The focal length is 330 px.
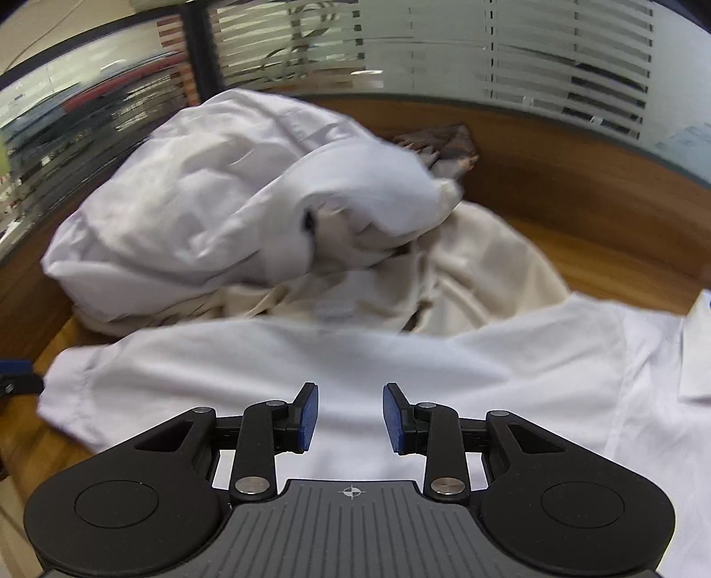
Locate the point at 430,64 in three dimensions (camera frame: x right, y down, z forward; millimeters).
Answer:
(97, -300, 316)

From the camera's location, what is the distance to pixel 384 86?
1.191 feet

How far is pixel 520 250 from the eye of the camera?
0.923 feet

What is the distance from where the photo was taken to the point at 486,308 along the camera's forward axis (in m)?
0.273

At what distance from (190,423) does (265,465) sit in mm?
29

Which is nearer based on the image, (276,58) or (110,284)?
(110,284)

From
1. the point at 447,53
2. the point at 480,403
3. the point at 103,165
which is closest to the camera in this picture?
the point at 480,403

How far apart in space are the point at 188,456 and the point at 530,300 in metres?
0.288

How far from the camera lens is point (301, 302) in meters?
0.242

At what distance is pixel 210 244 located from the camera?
0.243 meters

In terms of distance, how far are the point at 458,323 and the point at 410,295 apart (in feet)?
0.152

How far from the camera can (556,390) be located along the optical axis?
0.637 ft

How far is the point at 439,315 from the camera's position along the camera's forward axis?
26.1 cm

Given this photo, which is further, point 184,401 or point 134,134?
point 134,134

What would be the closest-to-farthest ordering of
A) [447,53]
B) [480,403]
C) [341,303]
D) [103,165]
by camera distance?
1. [480,403]
2. [341,303]
3. [447,53]
4. [103,165]

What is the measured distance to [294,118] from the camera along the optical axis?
0.913 feet

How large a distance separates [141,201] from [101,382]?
17.0 cm

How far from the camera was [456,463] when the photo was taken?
0.065 meters

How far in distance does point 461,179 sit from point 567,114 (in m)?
0.168

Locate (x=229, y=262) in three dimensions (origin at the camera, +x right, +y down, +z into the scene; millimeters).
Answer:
(-95, -39, 250)

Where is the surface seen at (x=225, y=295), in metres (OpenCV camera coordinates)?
(-0.102, -0.013, 0.262)

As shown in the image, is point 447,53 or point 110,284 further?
point 447,53

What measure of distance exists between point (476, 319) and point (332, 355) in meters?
0.122
